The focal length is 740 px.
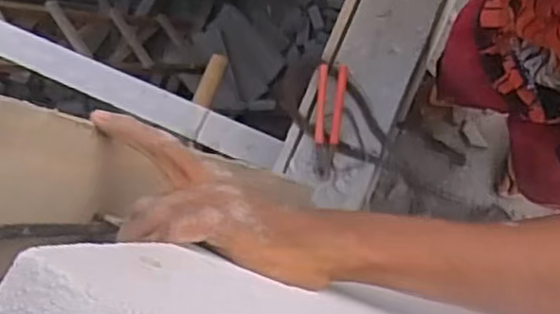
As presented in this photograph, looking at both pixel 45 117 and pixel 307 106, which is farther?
pixel 307 106

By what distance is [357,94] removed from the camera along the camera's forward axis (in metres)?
1.46

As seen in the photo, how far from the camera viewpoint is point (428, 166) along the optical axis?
196.4cm

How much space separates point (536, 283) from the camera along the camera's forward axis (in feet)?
1.58

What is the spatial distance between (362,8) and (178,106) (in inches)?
19.27

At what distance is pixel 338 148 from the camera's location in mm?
1460

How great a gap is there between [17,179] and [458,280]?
27.0 centimetres

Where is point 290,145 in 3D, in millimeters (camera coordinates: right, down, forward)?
(23, -25, 1493)

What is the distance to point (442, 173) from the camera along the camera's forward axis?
1977 millimetres

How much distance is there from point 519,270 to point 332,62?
3.462ft

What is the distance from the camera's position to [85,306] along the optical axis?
0.24 meters

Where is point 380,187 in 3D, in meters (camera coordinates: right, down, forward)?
(0.281, 0.085, 2.039)

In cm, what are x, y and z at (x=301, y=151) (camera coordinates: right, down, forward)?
(4.5, -1.1, 146.8)

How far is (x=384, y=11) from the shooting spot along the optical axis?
1481 millimetres

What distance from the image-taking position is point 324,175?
1.45m

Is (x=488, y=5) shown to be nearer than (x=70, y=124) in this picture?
No

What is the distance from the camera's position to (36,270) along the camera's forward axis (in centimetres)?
24.7

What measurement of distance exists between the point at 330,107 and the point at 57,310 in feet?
4.09

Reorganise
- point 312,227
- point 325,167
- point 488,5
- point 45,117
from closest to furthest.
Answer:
point 45,117 < point 312,227 < point 488,5 < point 325,167

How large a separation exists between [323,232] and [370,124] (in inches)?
39.85

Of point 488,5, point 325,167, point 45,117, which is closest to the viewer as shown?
point 45,117

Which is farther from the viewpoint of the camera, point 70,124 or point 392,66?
point 392,66

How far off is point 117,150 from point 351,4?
3.577 feet
